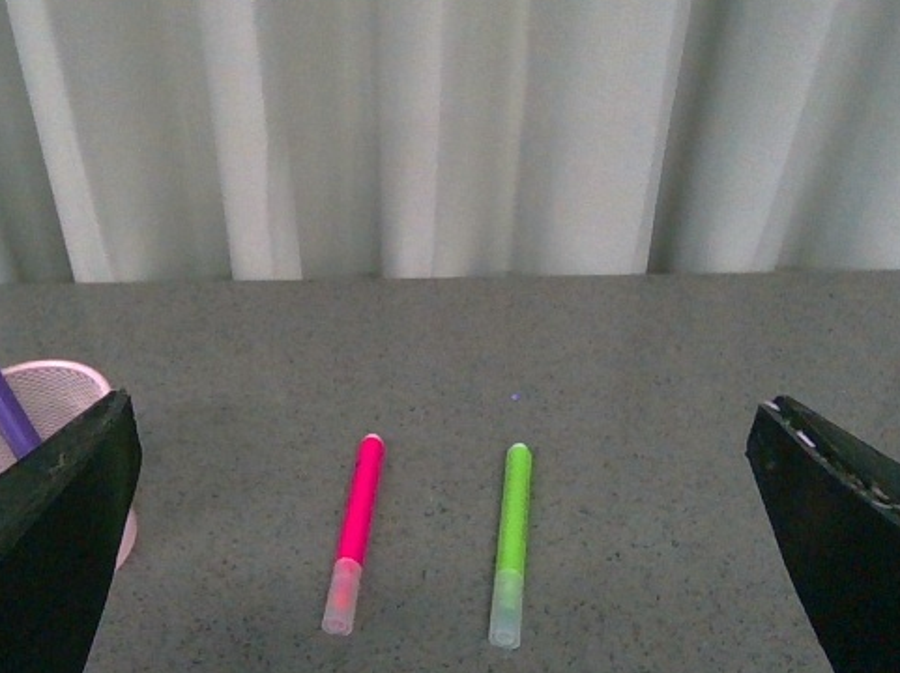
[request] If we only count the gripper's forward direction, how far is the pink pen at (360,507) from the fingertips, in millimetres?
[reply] Approximately 223mm.
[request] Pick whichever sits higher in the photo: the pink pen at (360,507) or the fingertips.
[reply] The fingertips are higher in the photo.
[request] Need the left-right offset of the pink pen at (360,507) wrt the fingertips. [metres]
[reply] That's 0.015m left.
